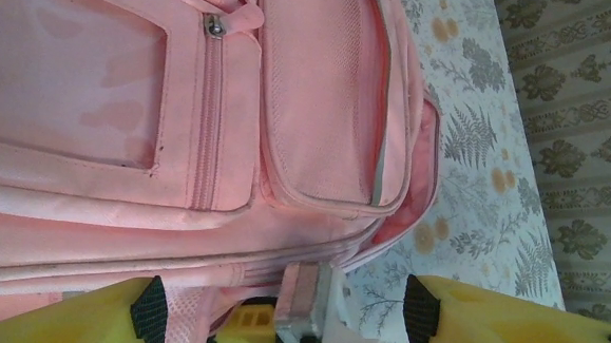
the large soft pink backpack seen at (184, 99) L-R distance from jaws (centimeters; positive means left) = 4.7
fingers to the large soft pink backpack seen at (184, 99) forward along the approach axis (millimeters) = 116
